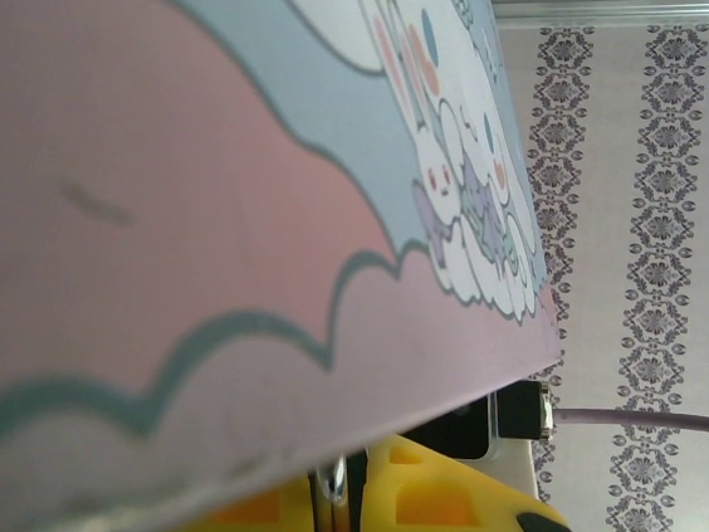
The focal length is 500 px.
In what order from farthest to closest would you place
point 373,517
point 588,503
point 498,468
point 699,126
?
point 699,126, point 588,503, point 498,468, point 373,517

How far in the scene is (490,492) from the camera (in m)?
0.069

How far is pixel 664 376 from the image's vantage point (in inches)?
23.95

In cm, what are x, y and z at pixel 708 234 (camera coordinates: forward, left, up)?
(62.3, -43.7, 3.9)

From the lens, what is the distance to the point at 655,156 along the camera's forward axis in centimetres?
65.2

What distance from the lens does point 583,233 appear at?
2.149 ft

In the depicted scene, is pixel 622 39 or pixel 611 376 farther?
pixel 622 39

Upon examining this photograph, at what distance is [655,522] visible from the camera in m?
0.586

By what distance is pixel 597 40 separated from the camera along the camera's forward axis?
0.691 meters

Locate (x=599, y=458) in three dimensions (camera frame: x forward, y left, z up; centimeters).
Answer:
(60.9, -30.0, -23.6)

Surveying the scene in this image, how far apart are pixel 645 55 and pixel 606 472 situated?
1.776ft

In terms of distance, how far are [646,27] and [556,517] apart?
799 millimetres

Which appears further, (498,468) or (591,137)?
(591,137)

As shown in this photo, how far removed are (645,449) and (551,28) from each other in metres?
0.570

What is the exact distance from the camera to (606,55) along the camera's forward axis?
2.248 ft

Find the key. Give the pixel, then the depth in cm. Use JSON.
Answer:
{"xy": [333, 516], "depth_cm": 7.1}

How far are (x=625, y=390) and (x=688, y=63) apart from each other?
0.431m

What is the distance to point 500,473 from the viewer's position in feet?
0.612
